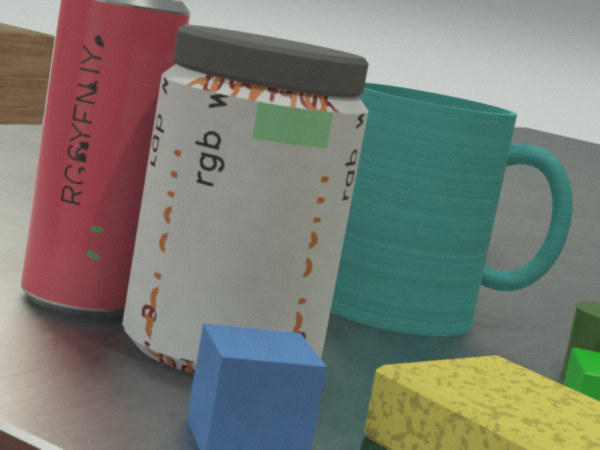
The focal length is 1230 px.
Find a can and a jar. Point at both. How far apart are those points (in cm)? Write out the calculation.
Can: pixel (97, 151), depth ≈ 49.3 cm
Jar: pixel (244, 190), depth ≈ 44.4 cm
Difference in the image plane ≈ 6.4 cm
Depth difference = 49.3 - 44.4 = 4.9 cm
Total distance = sqrt(difference in the image plane^2 + depth difference^2) = sqrt(6.4^2 + 4.9^2) = 8.1 cm
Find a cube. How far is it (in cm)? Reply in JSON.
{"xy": [255, 390], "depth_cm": 38.3}
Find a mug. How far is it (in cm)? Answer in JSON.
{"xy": [435, 211], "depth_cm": 56.6}
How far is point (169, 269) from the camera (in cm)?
45.7
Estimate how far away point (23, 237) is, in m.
0.63
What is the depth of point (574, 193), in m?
1.20
